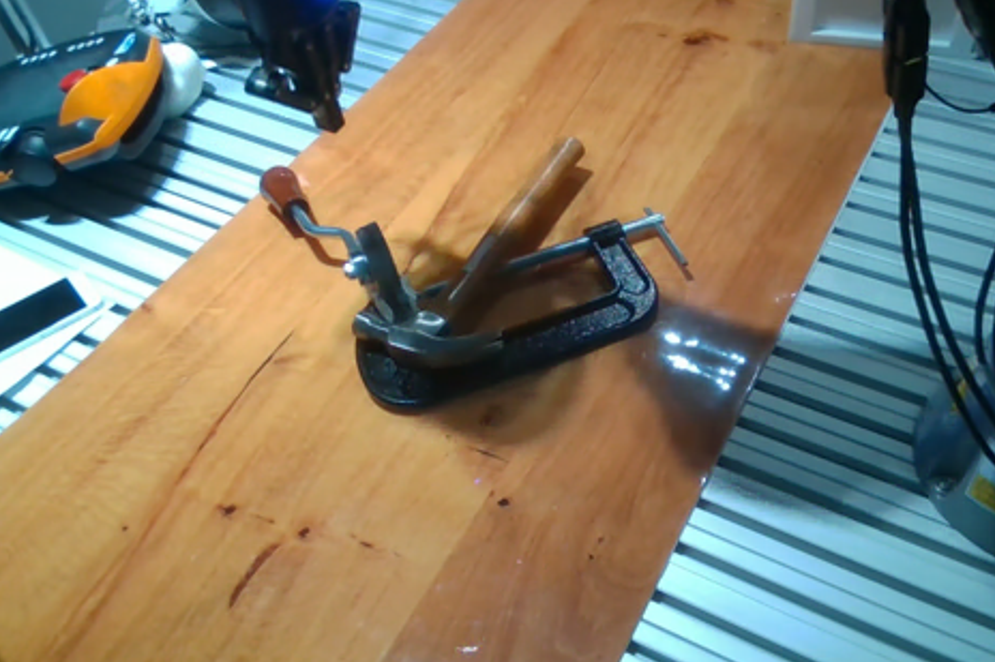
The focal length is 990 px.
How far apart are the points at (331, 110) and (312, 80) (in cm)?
4.4
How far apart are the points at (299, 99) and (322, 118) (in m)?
0.049
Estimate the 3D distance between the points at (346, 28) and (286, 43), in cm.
8.0
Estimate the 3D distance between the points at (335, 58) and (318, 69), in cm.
2.3
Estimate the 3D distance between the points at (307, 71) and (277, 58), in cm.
3.9
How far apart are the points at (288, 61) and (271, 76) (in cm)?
1.7
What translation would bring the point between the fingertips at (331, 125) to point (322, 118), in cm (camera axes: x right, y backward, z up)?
0.1, 2.7, 0.1
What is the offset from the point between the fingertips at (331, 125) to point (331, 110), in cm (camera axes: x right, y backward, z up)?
0.8, 2.7, 0.8
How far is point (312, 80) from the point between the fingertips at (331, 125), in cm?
7.2
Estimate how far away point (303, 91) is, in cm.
80.8
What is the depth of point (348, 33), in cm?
81.7
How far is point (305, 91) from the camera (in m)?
0.808
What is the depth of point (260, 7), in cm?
71.6
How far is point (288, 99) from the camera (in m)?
0.770
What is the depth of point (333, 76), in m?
0.815
